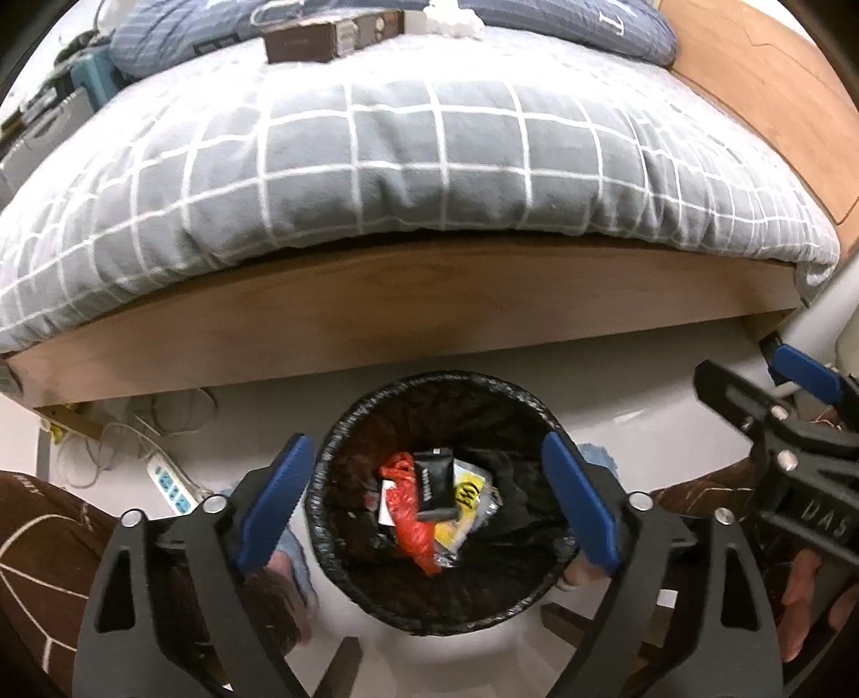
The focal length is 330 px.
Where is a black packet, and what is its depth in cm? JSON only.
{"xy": [434, 483], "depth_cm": 43.2}
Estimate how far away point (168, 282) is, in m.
0.163
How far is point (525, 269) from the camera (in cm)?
24.7
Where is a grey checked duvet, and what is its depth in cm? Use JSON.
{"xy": [407, 156], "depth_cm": 14.6}
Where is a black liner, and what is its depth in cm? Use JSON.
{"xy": [441, 383], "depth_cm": 35.3}
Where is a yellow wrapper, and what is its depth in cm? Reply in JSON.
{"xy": [468, 493], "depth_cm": 43.3}
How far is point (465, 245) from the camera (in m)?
0.218
